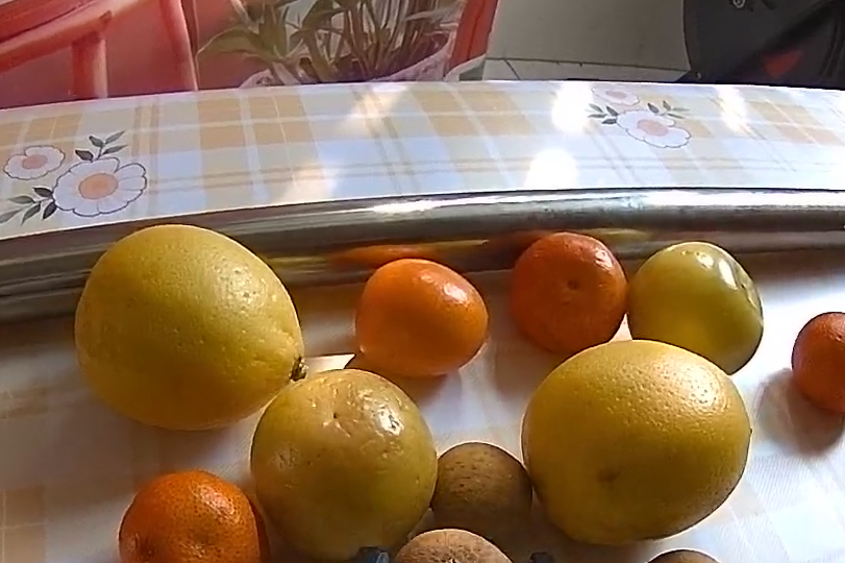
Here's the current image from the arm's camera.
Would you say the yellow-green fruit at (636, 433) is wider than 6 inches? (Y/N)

N

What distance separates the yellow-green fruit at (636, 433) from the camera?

I'd estimate 7.2 inches.

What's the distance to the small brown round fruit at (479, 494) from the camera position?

Depth: 7.7 inches.

